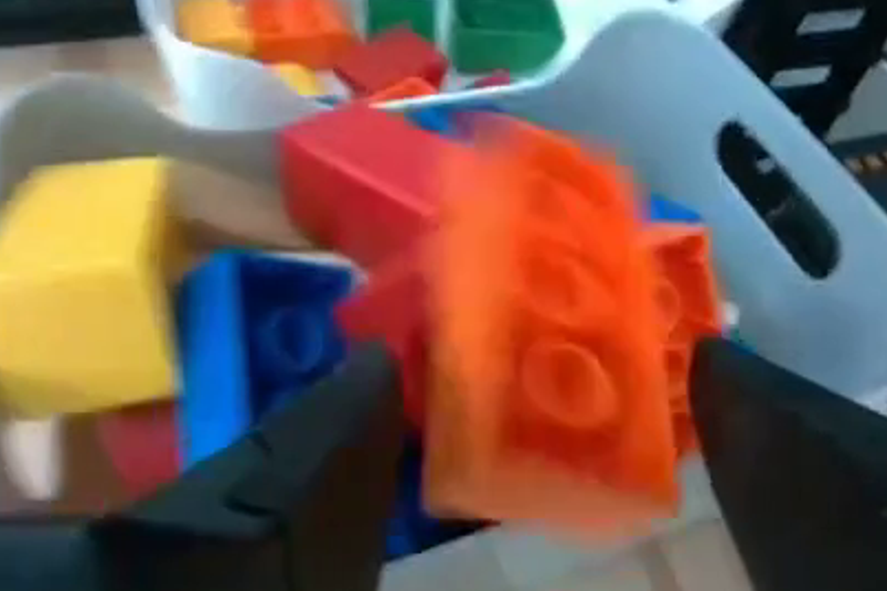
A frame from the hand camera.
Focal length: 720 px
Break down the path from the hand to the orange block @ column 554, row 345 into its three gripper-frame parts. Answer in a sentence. Shift 1 mm right, 6 mm up and 2 mm back.
